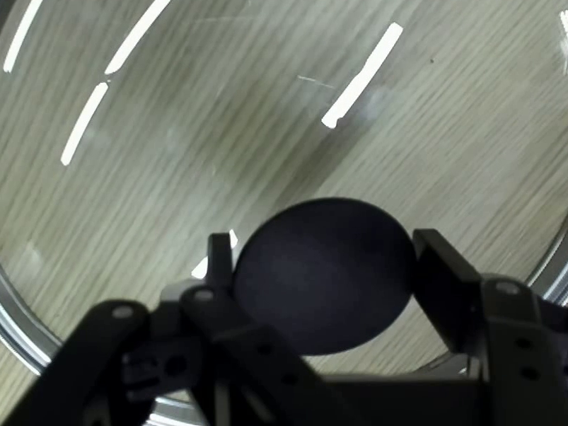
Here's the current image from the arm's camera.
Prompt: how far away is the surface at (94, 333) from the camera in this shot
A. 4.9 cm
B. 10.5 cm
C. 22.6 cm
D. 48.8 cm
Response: B.

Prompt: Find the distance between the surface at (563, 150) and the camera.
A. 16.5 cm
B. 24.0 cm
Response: B.

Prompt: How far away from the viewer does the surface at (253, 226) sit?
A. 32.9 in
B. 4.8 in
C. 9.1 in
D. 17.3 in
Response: C.

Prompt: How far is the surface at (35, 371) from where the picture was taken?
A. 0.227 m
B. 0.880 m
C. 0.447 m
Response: A.

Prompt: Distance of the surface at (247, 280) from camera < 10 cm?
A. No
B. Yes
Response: A.

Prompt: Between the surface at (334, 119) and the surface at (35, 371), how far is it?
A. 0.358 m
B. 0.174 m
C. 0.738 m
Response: B.

